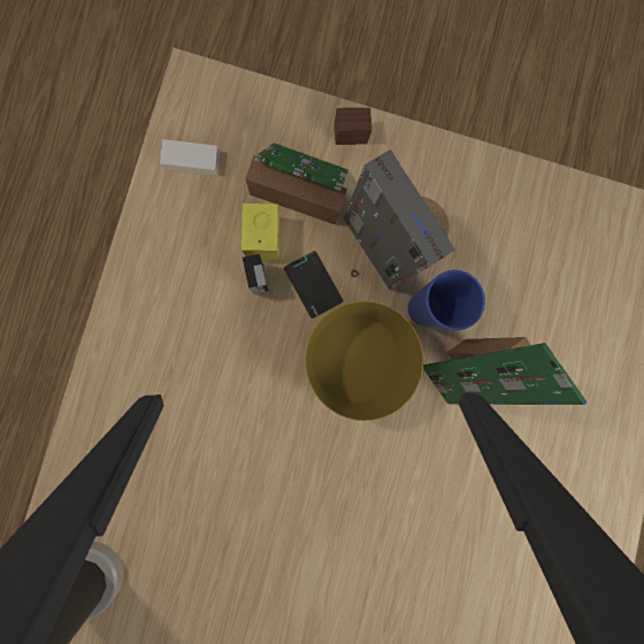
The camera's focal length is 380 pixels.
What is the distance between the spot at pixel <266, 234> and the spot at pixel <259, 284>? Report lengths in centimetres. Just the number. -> 6.9
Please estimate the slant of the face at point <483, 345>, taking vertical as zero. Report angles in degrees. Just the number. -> 0
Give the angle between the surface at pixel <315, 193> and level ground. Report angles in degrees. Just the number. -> 0
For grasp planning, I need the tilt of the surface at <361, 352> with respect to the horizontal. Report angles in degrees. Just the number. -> 0
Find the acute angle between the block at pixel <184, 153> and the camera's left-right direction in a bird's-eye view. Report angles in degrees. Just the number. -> 5
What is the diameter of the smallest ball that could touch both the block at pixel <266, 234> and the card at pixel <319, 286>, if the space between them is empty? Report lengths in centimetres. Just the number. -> 1.3
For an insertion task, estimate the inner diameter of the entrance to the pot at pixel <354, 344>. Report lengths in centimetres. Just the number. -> 14.5
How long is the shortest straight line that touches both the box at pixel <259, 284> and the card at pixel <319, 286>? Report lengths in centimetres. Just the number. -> 2.7
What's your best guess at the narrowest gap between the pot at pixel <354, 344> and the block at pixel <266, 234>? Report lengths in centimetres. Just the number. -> 10.8
